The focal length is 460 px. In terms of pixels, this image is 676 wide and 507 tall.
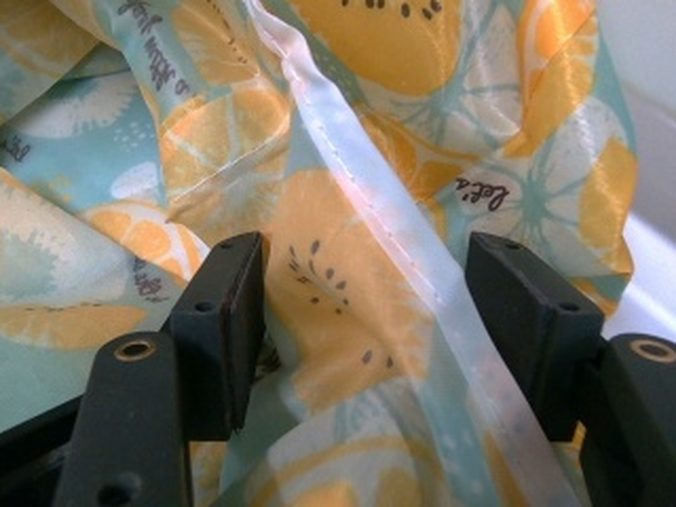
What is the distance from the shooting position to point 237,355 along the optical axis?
63 millimetres

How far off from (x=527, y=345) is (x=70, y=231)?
0.088m

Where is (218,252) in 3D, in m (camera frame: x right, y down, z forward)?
(-0.020, 0.000, 0.078)

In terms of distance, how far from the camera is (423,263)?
2.42 inches

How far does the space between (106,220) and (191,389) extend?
0.177 ft

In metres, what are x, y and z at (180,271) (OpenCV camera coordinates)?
(-0.032, 0.004, 0.092)

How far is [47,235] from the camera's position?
0.303 feet

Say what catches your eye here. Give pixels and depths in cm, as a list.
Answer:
- bag (332, 136): 6.6 cm

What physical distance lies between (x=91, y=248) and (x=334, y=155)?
5.8 centimetres

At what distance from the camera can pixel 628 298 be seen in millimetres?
111

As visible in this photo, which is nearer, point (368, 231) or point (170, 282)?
point (368, 231)

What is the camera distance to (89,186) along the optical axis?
101mm

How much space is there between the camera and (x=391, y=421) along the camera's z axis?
6.1 centimetres

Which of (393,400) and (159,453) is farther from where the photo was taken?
(393,400)

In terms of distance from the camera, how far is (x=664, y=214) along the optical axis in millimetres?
121

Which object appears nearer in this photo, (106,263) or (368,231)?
(368,231)

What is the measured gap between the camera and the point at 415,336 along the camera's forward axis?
61 millimetres
